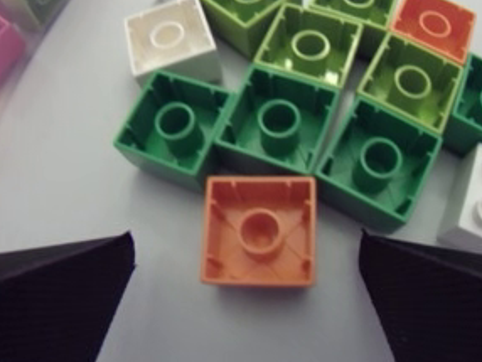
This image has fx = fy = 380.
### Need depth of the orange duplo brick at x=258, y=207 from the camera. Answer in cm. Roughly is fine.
It's about 11 cm away.

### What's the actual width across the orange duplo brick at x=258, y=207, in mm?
I'd say 31 mm.

